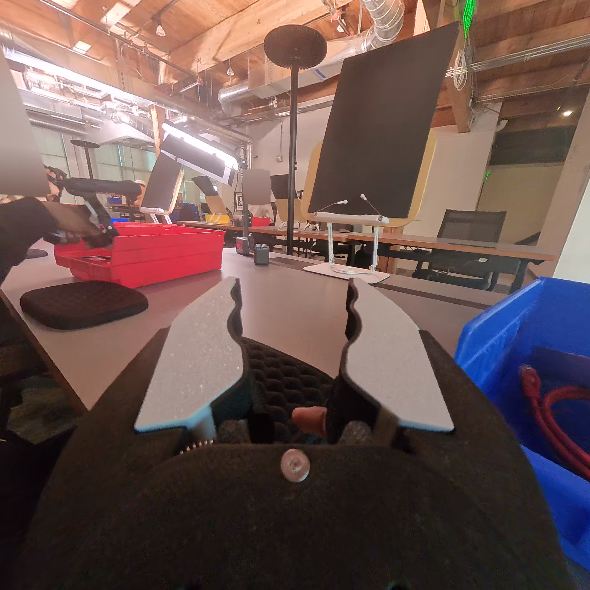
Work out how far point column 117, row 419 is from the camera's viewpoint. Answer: ~0.061 metres.
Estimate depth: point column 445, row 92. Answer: ~4.632 metres.
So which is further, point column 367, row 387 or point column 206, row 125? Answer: Point column 206, row 125.
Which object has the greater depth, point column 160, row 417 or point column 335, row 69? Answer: Point column 335, row 69.
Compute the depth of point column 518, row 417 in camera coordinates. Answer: ~0.217 metres.
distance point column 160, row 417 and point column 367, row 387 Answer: ~0.055 metres.
